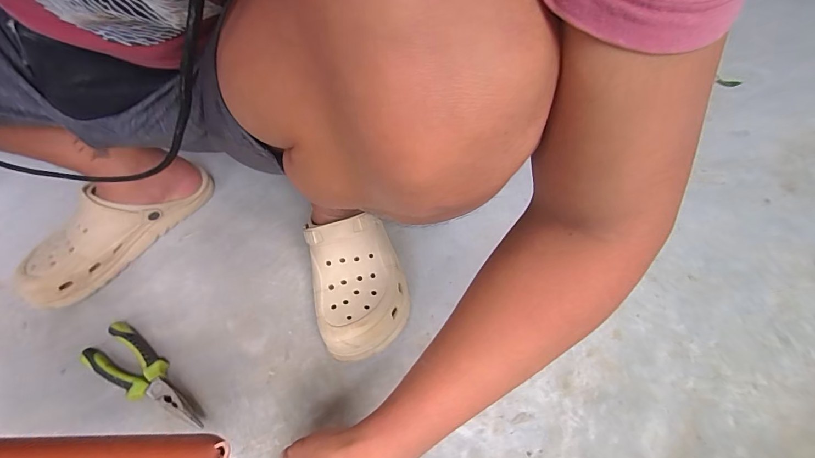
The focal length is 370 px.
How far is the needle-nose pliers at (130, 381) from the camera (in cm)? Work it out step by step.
Opposite edges: (81, 352), (203, 428)
True size across the view ≈ 17.3 cm
Apparent size = √((203 − 81)² + (428 − 352)²) = 144 px
Distance from the camera = focal length × true size / apparent size = 370 × 17.3 / 144 = 44.5 cm
